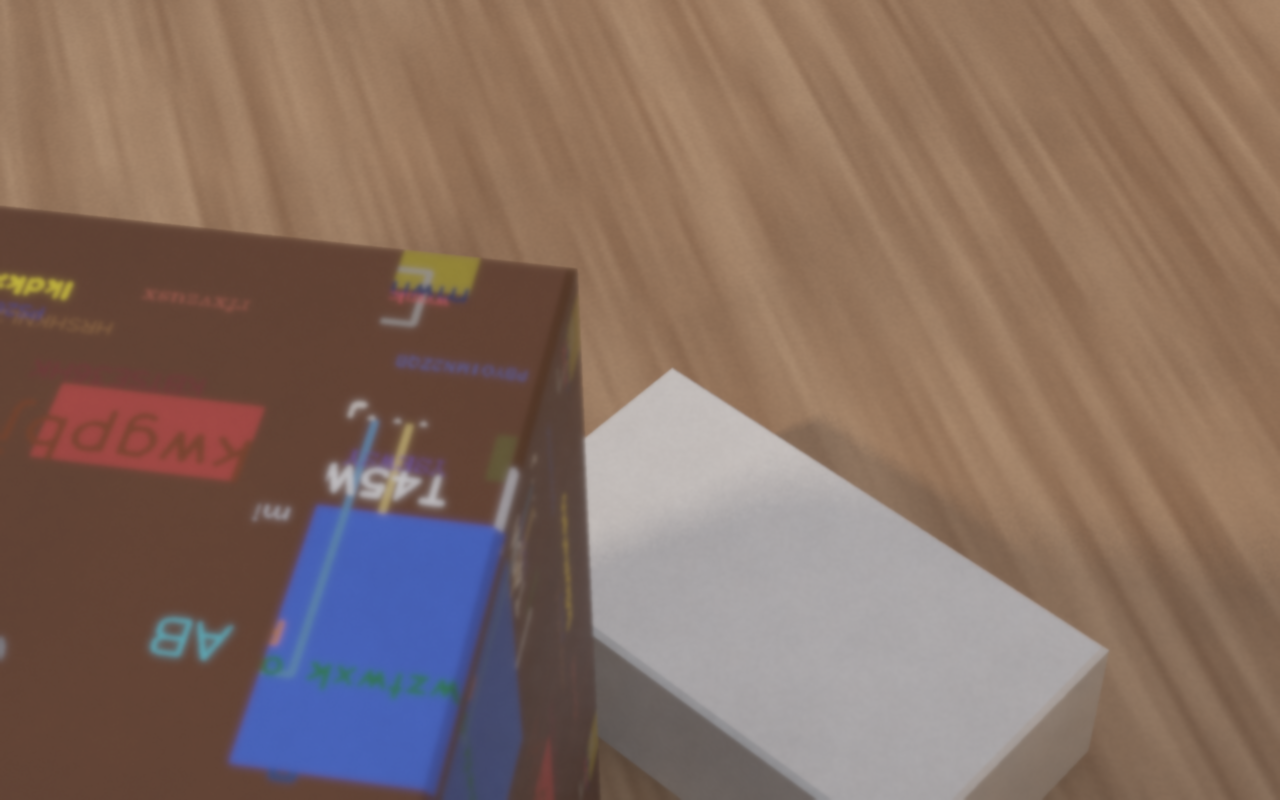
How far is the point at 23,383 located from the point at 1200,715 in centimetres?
18.8

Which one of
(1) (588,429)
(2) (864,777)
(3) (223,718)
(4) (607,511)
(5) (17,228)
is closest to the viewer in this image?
(3) (223,718)

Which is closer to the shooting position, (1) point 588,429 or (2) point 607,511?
(2) point 607,511

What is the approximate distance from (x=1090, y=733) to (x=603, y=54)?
171 mm

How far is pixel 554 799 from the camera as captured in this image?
26.2 centimetres

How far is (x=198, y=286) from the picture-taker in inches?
9.20

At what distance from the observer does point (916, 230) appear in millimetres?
417

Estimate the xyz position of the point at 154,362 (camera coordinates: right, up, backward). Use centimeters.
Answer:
(-4.5, 0.3, -22.7)

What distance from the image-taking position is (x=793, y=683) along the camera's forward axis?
1.054 ft

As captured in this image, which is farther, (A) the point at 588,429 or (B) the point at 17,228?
(A) the point at 588,429

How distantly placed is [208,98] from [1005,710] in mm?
201

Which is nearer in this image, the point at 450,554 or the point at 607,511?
the point at 450,554

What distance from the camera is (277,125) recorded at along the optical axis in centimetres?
43.8

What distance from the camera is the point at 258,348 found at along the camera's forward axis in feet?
0.75

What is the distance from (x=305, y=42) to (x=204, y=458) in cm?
24.7

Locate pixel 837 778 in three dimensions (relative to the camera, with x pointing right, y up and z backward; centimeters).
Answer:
(2.5, -4.8, -31.1)

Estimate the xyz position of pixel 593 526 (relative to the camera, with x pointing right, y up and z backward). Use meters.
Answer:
(-0.006, -0.018, -0.340)

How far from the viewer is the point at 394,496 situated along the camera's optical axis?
0.21 meters

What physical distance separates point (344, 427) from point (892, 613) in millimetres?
127

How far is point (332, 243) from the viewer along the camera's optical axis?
238mm

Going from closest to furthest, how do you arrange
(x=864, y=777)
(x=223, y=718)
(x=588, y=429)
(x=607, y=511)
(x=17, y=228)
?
(x=223, y=718), (x=17, y=228), (x=864, y=777), (x=607, y=511), (x=588, y=429)

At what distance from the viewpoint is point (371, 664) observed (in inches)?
7.98

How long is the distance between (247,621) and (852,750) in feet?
0.41
